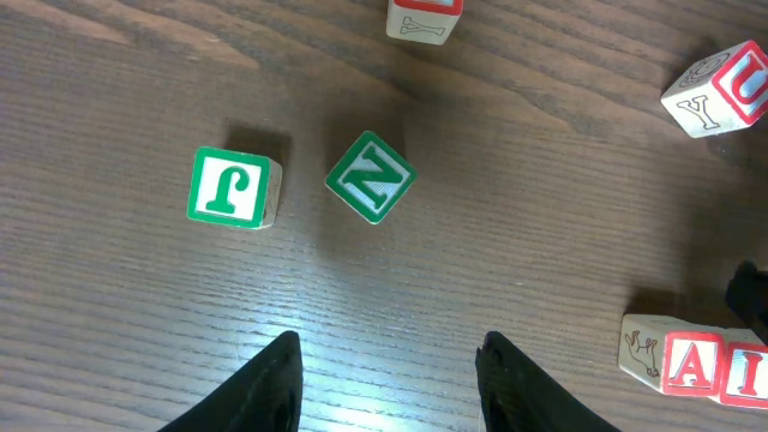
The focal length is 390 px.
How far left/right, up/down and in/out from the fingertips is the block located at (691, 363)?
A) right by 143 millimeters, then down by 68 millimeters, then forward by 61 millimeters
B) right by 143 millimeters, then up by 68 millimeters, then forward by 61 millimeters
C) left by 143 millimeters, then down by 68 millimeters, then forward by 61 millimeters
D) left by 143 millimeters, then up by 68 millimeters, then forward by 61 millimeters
A
